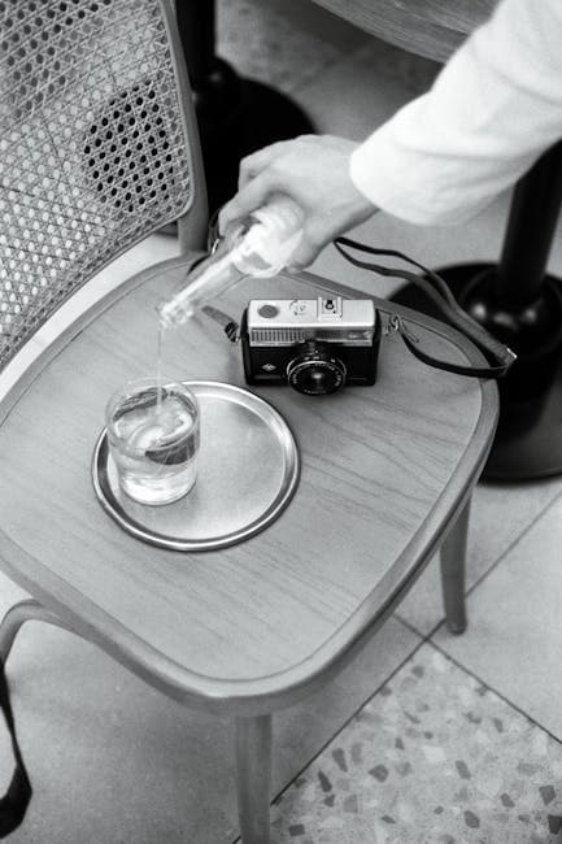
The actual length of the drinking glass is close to 97 millimeters.
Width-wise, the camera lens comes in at 46 millimeters.
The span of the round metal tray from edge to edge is 150 millimeters.
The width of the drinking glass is 69 millimeters.
